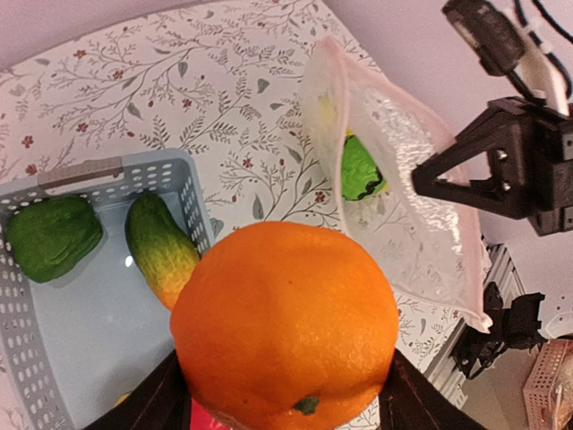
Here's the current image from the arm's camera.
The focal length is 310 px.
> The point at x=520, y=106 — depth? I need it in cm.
The camera is 14.2 cm from the point at x=520, y=106.
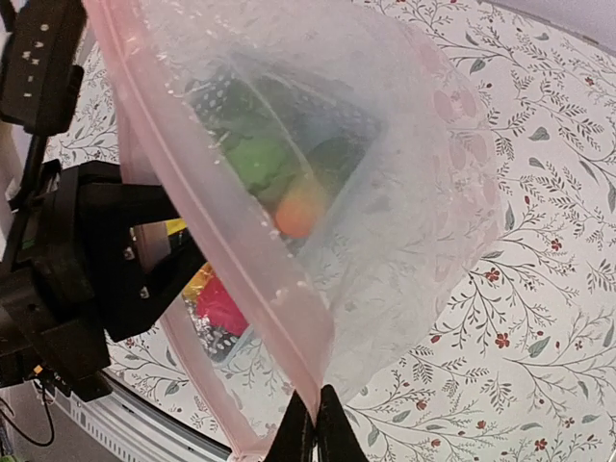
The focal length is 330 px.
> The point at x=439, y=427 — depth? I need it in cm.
The camera is 30.9 cm from the point at x=439, y=427.
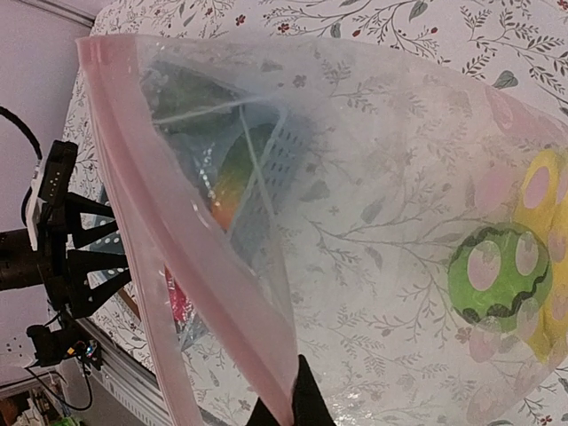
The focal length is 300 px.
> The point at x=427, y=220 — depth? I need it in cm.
The camera is 25.8 cm from the point at x=427, y=220.
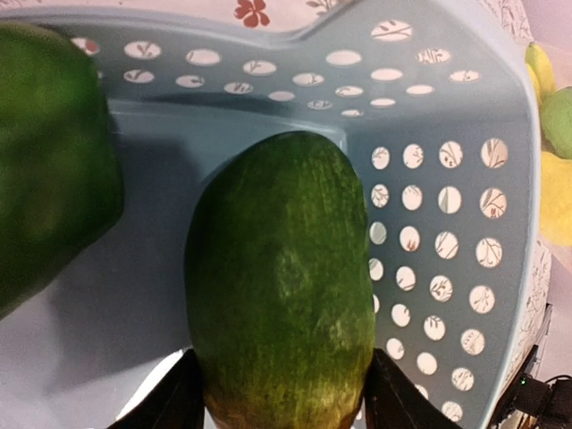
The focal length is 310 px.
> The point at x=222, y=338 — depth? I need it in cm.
The camera is 6.9 cm from the point at x=222, y=338.
